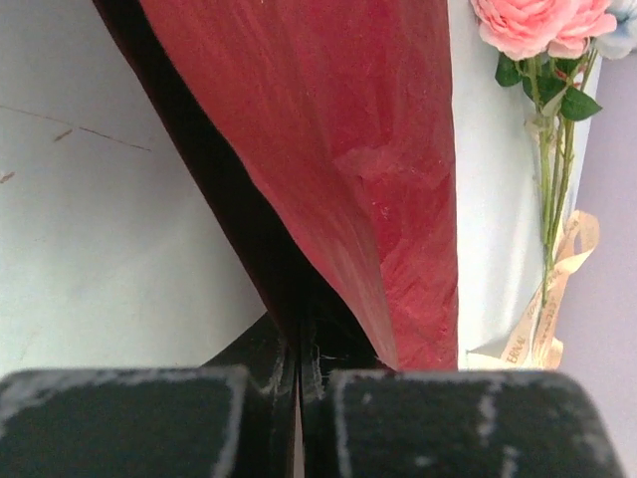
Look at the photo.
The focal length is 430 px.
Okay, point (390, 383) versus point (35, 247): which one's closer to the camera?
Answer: point (390, 383)
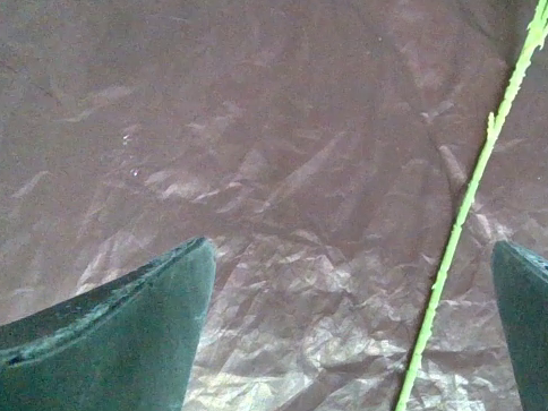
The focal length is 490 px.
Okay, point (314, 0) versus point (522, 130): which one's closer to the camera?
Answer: point (314, 0)
